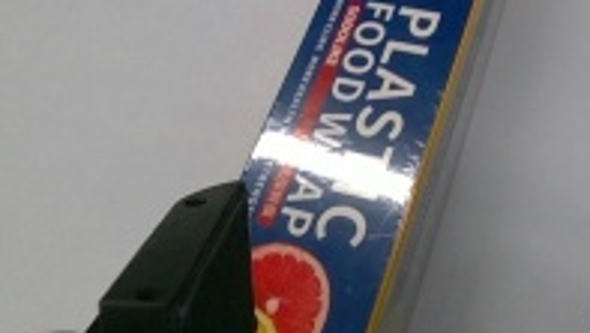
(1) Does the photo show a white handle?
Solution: no
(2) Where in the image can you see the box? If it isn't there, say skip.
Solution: 396,136
